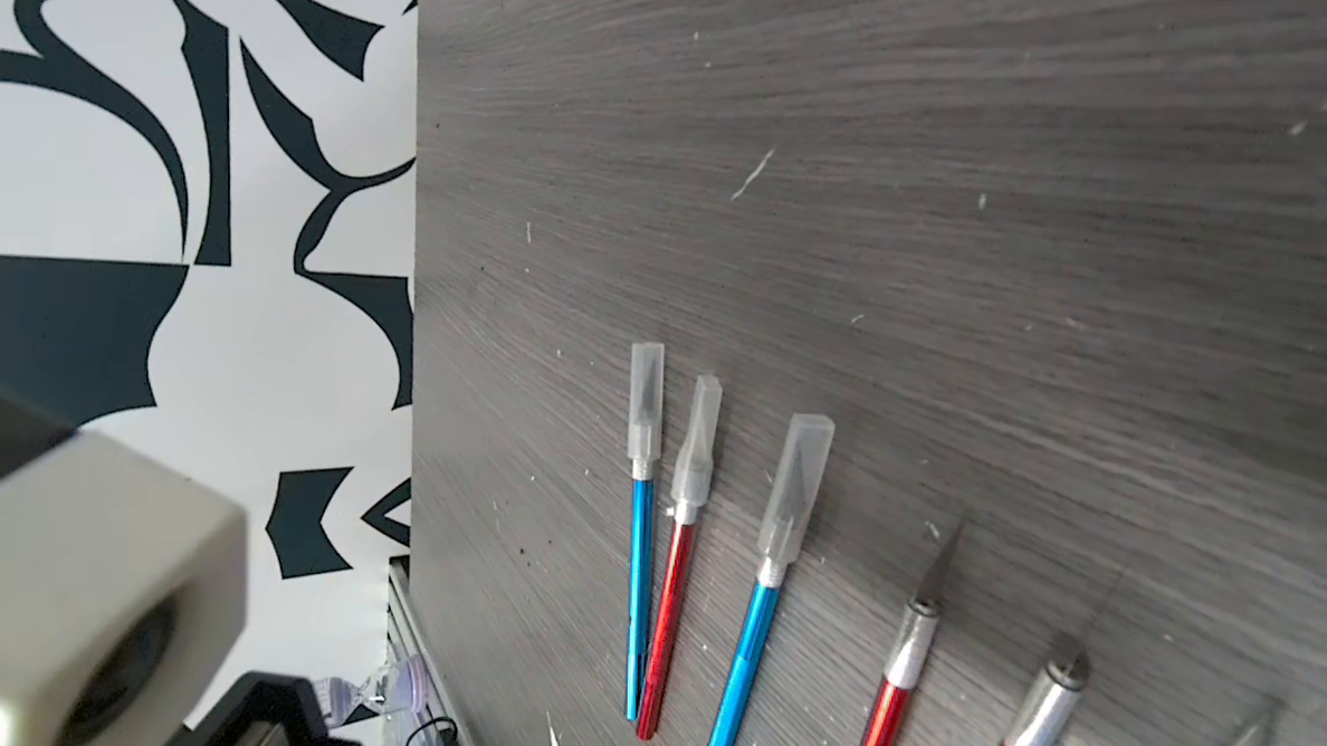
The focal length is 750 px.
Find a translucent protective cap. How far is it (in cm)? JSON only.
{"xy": [693, 464], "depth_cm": 24.8}
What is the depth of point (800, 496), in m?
0.211
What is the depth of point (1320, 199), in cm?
11.3
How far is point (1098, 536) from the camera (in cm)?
14.7
